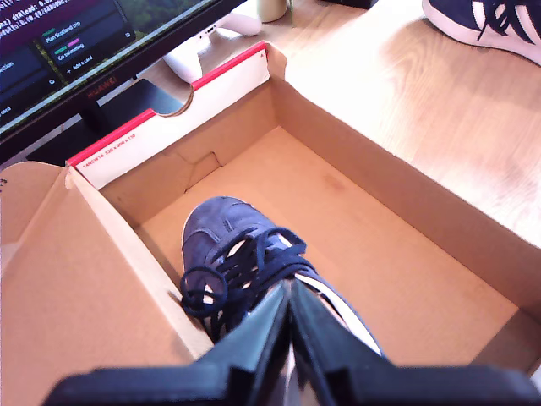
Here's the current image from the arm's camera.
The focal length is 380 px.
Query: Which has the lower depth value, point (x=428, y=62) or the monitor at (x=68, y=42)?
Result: The monitor at (x=68, y=42) sits closer.
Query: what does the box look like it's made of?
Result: it looks like cardboard.
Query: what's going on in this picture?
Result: a gripper is reaching over an open box with a navy lace-up shoe inside, with another shoe and a screen nearby.
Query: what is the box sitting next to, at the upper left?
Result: a monitor
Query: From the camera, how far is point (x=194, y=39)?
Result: Close to 0.528 metres.
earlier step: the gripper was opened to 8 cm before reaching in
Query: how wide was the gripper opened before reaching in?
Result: 8 cm
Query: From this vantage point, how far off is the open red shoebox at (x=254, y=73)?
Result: I'd say 0.369 metres.
